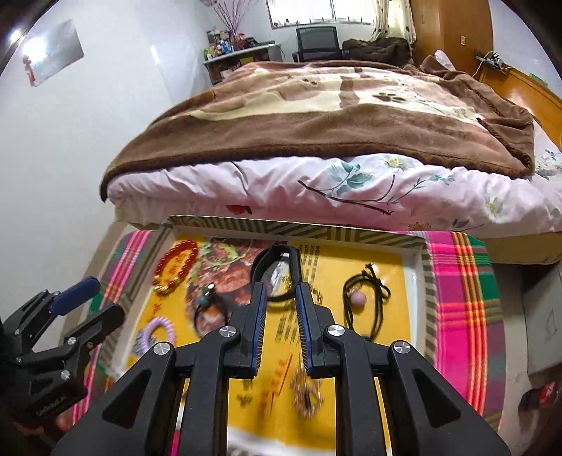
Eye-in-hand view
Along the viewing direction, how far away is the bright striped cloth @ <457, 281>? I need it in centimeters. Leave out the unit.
17.9
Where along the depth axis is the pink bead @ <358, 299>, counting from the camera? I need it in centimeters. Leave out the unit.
18.3
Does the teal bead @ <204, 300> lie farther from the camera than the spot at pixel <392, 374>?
yes
